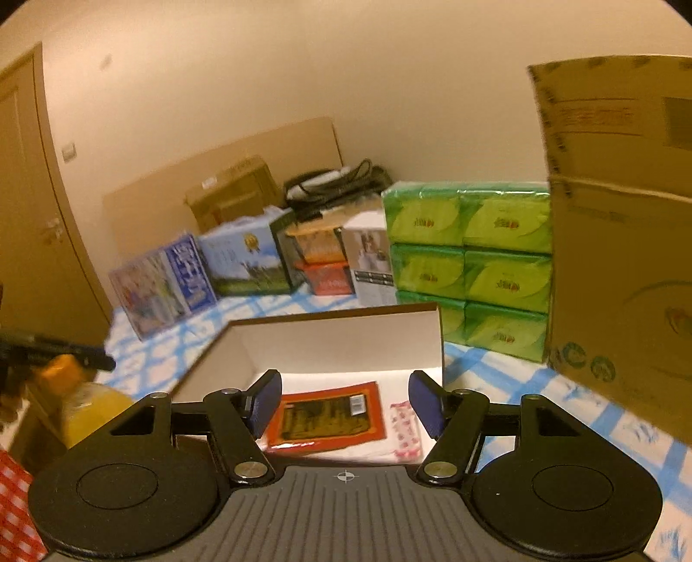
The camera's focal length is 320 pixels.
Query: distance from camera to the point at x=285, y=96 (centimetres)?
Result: about 155.4cm
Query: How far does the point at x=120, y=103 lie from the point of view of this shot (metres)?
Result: about 1.160m
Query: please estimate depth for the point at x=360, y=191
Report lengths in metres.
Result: about 1.367m
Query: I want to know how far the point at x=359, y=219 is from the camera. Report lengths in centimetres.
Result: about 63.6cm
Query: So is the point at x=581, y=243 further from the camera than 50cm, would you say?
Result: no
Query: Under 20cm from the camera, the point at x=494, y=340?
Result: no
